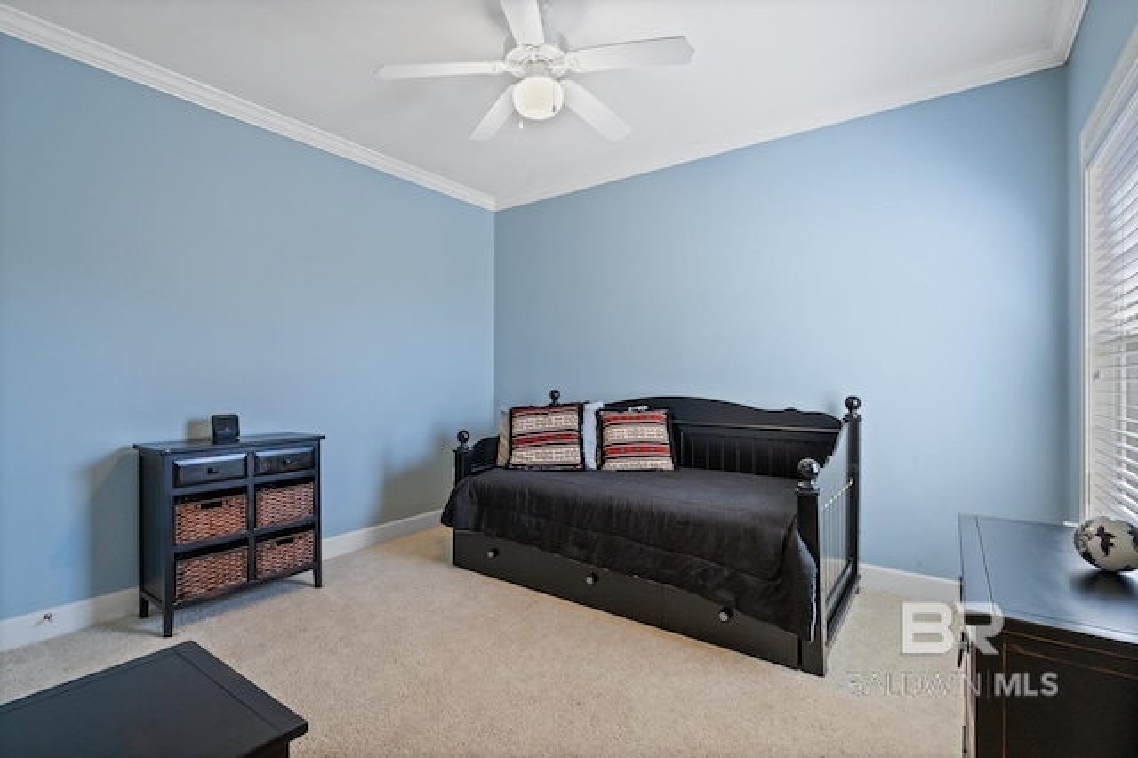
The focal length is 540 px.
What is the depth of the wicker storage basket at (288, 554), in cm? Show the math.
Edges: (254, 561), (315, 548)
Real span ≈ 31.5 cm
Span in pixels = √((315 − 254)² + (561 − 548)²) = 62 px
Depth = focal length × real span / span in pixels = 540 × 31.5 / 62 = 274.4 cm
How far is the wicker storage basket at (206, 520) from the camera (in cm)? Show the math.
Edges: (174, 522), (247, 511)
Real span ≈ 34.1 cm
Span in pixels = √((247 − 174)² + (522 − 511)²) = 74 px
Depth = focal length × real span / span in pixels = 540 × 34.1 / 74 = 248.8 cm
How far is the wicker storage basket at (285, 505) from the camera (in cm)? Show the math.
Edges: (255, 505), (315, 505)
Real span ≈ 30.5 cm
Span in pixels = 315 − 255 = 60 px
Depth = focal length × real span / span in pixels = 540 × 30.5 / 60 = 274.5 cm
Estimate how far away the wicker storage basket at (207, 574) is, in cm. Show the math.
Edges: (175, 582), (247, 566)
Real span ≈ 34.1 cm
Span in pixels = √((247 − 175)² + (582 − 566)²) = 74 px
Depth = focal length × real span / span in pixels = 540 × 34.1 / 74 = 248.8 cm
